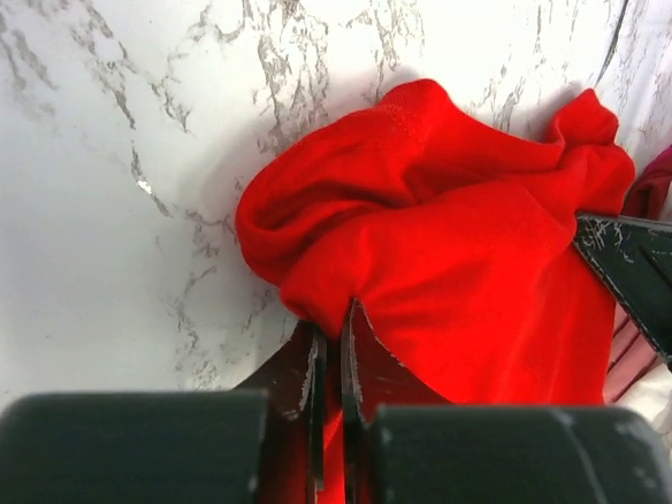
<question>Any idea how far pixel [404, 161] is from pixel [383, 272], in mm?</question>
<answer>roughly 36 mm</answer>
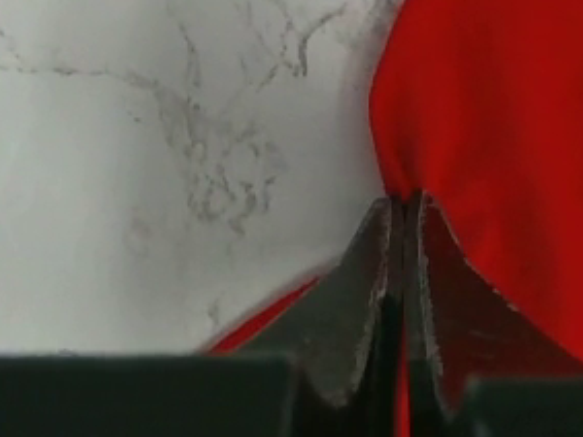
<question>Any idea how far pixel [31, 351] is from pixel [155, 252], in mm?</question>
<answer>roughly 26 mm</answer>
